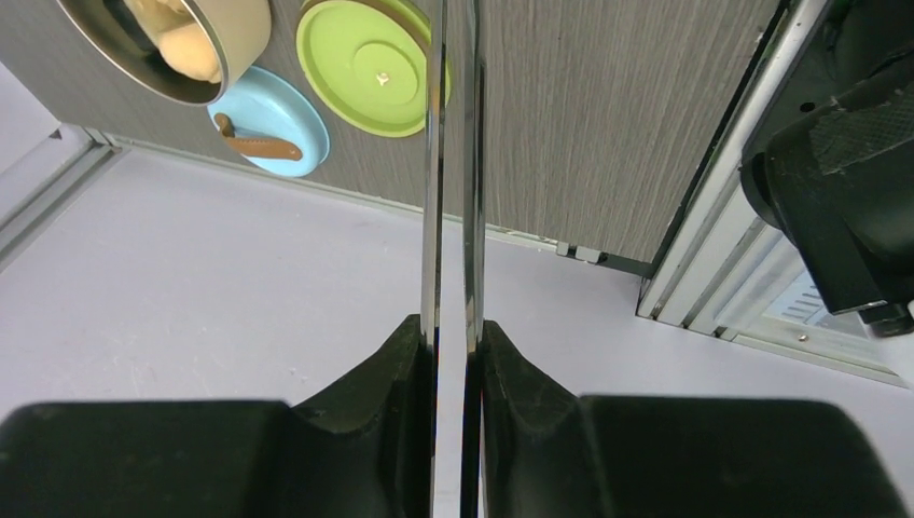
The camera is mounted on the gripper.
> How far should the end effector advance along its axis to be level with the green lid?
(A) 222 mm
(B) 62 mm
(C) 95 mm
(D) 145 mm
A
> Is the green lid to the gripper's left or to its right?
(A) right
(B) left
B
